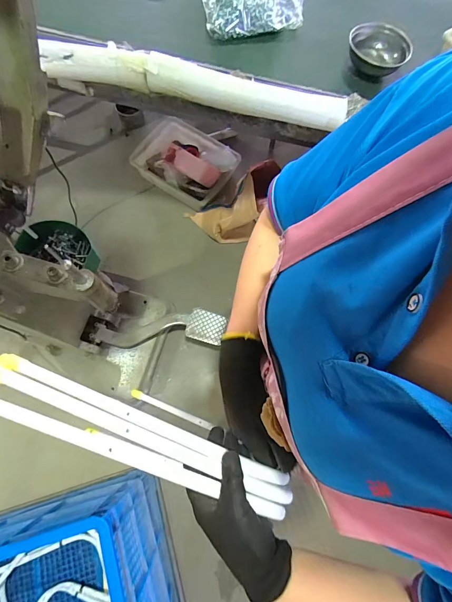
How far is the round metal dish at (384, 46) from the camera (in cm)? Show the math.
Edge pixels: (349, 50), (412, 50)
Physical size ≈ 16.0 cm
Size in the image = 412 − 349 = 63 px
Focal length ≈ 320 px
Distance = focal length × physical size ÷ size in the image = 320 × 16.0 ÷ 63 = 81.3 cm
